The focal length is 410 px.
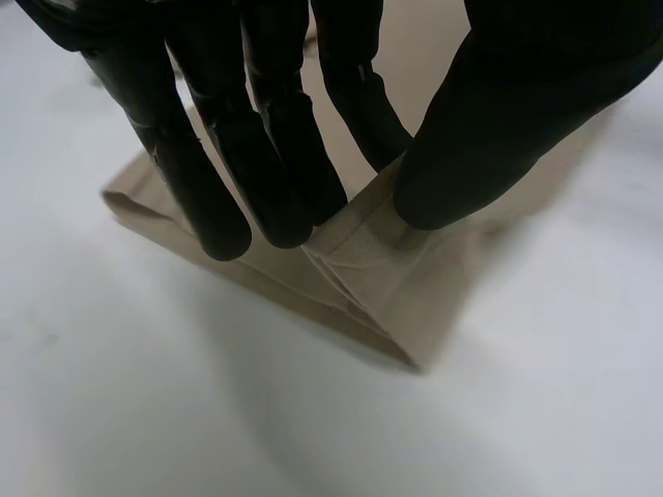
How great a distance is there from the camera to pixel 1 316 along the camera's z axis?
220mm

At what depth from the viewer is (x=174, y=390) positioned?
0.616ft

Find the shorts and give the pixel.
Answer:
[383,281]
